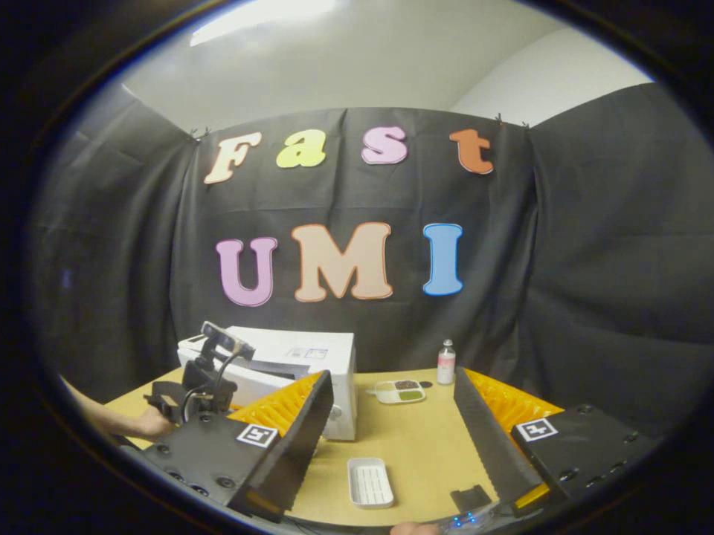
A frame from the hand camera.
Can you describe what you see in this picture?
A fisheye view shows my open gripper over a light wooden table with a white boxy object, white dishes and a bottle, in front of a black curtain with colourful letters on it.

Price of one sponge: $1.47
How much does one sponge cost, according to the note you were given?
One sponge costs $1.47.

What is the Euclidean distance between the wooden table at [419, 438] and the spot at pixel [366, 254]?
77.9cm

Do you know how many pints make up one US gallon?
There are 8 pints in one US gallon.

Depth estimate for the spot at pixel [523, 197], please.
87.7cm

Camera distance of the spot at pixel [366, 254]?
97.3cm

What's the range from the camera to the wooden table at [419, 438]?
47.4cm

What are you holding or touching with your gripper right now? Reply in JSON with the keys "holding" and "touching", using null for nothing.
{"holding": null, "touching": null}

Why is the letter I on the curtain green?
It's blue, not green.

